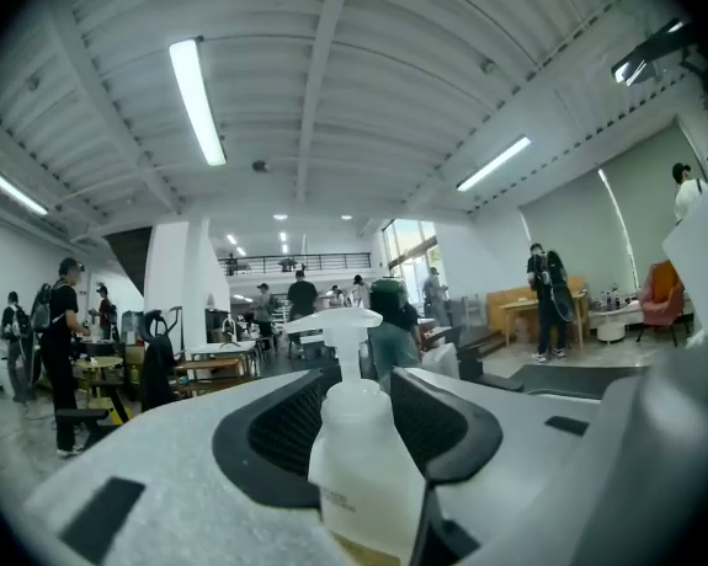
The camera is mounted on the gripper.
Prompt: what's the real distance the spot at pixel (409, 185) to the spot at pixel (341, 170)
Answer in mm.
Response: 1175 millimetres

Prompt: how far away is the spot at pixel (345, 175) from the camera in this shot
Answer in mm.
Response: 2358 millimetres

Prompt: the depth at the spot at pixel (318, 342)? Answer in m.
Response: 2.099 metres

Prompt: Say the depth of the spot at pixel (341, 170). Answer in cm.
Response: 224.9 centimetres

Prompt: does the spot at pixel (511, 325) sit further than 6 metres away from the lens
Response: No

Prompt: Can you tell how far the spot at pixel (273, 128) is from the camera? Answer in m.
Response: 1.448 metres

